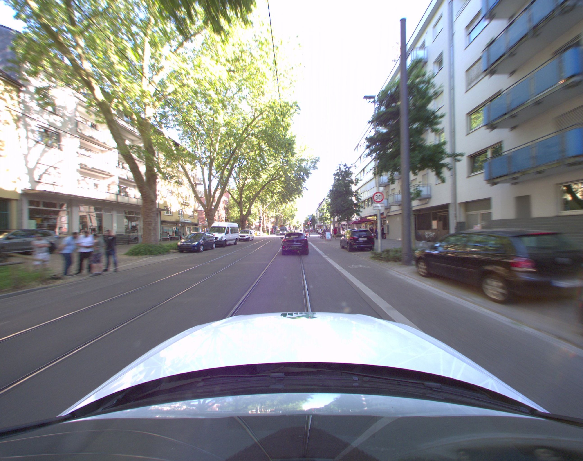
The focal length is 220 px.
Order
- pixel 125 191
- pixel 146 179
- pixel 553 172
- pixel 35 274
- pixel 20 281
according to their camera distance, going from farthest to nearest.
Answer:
pixel 125 191 > pixel 146 179 > pixel 553 172 > pixel 35 274 > pixel 20 281

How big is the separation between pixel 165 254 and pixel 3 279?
9200mm

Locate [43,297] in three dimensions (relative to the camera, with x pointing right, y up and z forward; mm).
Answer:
(-6537, -1747, 5647)

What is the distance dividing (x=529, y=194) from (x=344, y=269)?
9.92 m

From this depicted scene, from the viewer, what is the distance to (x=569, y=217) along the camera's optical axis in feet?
28.9

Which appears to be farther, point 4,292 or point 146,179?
point 146,179

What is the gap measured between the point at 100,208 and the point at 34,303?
23.5 metres

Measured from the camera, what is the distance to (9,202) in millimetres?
16419

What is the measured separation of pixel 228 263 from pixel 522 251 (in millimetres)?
10057

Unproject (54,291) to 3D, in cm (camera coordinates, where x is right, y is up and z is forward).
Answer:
(-686, -176, 620)

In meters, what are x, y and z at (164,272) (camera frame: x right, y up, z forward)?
(-5.23, -1.69, 8.72)

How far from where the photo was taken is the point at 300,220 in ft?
191

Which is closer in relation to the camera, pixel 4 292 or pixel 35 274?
pixel 4 292

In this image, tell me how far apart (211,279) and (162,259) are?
7957mm

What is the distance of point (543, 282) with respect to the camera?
3.88 meters

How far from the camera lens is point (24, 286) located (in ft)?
21.4

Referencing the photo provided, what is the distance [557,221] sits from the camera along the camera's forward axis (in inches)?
362

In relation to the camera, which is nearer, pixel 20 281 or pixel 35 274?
pixel 20 281

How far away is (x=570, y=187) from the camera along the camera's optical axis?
39.0 ft

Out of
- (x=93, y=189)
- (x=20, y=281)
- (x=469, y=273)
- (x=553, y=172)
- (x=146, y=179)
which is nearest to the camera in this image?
(x=469, y=273)

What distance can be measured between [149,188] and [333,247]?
1471 centimetres

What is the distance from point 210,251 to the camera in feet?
57.6

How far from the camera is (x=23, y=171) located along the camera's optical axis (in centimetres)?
1677
